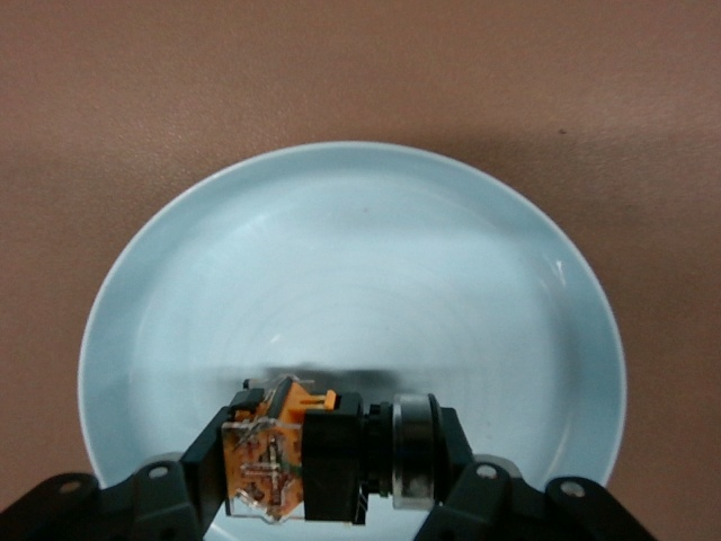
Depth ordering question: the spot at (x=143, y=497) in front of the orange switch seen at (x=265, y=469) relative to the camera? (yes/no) yes
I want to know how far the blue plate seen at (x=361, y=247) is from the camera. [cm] The blue plate seen at (x=361, y=247) sits about 14.4 centimetres away.
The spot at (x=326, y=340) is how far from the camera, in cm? Roughly 15.3 centimetres from the viewpoint.
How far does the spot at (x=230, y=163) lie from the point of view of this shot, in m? Its depth is about 0.145 metres.
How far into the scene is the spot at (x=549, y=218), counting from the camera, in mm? The depth is 134 millimetres.
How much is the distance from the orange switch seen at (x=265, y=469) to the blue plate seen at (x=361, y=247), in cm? My estimate is 7.4 centimetres.
